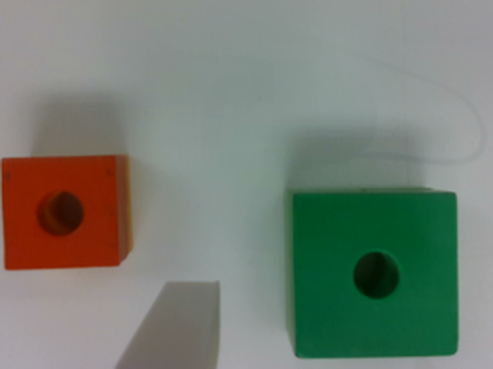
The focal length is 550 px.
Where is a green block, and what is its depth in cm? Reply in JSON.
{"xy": [375, 292], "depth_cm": 18.9}
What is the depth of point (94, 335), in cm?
21.0
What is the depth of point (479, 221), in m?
0.214
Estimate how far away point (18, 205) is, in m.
0.182
